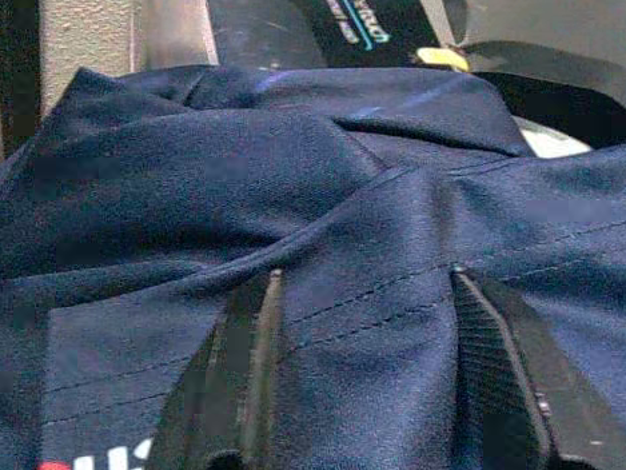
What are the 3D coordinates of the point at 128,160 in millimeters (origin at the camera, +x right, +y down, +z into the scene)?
(-44, -18, 128)

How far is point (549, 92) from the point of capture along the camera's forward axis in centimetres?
35.8

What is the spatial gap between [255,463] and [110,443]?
42mm

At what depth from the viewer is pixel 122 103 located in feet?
0.457

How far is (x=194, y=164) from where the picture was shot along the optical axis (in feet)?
0.411

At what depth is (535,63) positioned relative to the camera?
0.336 metres

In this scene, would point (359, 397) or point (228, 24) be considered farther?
point (228, 24)

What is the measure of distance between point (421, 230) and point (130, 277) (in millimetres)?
64

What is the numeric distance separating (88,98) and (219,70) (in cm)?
3.6

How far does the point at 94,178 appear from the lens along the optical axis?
129mm

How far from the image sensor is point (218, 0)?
0.194 m

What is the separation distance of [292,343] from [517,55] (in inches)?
11.20

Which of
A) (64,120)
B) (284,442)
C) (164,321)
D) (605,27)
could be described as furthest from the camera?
(605,27)

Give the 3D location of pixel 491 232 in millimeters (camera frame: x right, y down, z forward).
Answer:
(40, 0, 120)

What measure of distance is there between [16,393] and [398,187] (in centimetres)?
9.3

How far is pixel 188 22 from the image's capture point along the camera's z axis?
0.192 metres

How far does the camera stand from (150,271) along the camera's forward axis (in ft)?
0.392

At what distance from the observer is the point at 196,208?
0.401 ft

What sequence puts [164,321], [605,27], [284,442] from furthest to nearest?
1. [605,27]
2. [164,321]
3. [284,442]

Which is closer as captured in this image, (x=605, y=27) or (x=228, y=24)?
(x=228, y=24)

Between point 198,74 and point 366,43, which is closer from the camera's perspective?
point 198,74

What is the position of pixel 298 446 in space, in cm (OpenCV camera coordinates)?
(-0.2, 3.5, 9.1)

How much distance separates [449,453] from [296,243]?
4.9cm
